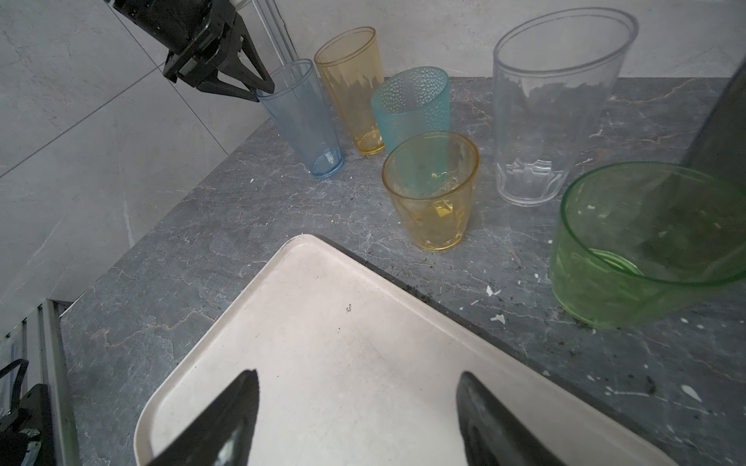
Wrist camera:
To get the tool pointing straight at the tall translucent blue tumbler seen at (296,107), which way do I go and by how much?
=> 7.3 cm left / 7.2 cm up
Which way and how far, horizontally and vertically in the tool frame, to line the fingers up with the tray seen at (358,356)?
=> 0.4 cm right / 12.0 cm down
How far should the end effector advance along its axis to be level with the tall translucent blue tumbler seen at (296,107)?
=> ~30.9 cm
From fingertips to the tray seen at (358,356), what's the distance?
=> ~16.1 cm
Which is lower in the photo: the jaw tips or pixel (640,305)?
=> the jaw tips
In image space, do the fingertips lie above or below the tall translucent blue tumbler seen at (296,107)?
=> below
